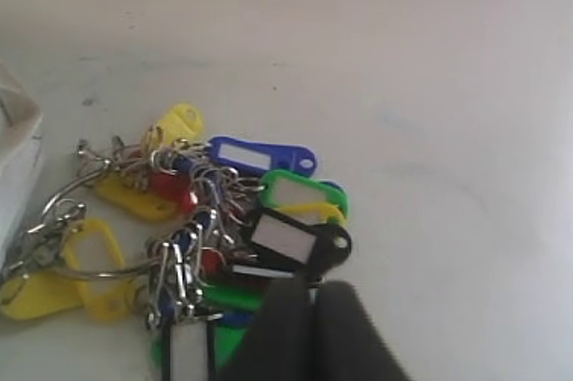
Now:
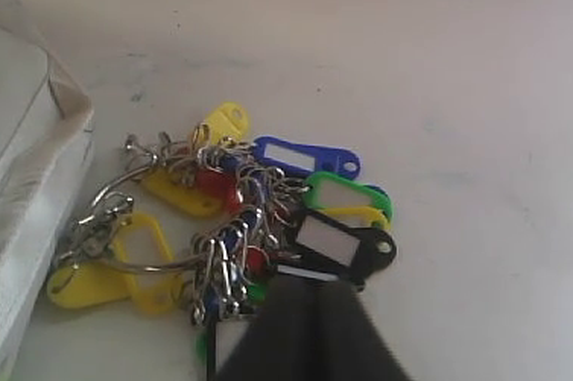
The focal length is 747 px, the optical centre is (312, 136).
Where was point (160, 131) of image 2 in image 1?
[113, 135]
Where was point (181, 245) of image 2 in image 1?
[134, 249]
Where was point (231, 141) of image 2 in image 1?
[185, 143]
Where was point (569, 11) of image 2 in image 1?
[521, 3]
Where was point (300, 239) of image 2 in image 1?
[255, 238]
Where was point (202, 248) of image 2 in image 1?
[156, 251]
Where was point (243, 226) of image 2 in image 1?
[198, 228]
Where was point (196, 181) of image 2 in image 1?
[150, 184]
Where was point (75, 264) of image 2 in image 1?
[25, 274]
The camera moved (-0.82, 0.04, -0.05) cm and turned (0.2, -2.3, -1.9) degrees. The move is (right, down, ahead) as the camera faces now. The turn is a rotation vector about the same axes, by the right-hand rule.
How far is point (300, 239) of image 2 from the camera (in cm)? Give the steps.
Same point in image 1: (255, 238)
Lens distortion: small
Without the rotation = (255, 238) rotated by (-0.2, 2.3, 1.9) degrees = (282, 239)
Shift in x = 282 - 300 = -18 px
Pixels from centre = 282 - 312 = -30 px
Depth = (focal length * move right - pixels from centre * move ahead) / shift = (747 * (-0.82) - (-30) * (-0.05)) / (-18) = (-612.54 - 1.5) / (-18) = -614.04 / (-18) = 34.1 cm
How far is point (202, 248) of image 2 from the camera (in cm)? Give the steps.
Same point in image 1: (156, 251)
Lens distortion: small
Without the rotation = (156, 251) rotated by (-0.2, 2.3, 1.9) degrees = (183, 248)
Shift in x = 183 - 202 = -19 px
Pixels from centre = 183 - 312 = -129 px
Depth = (focal length * move right - pixels from centre * move ahead) / shift = (747 * (-0.82) - (-129) * (-0.05)) / (-19) = (-612.54 - 6.45) / (-19) = -618.99 / (-19) = 32.6 cm
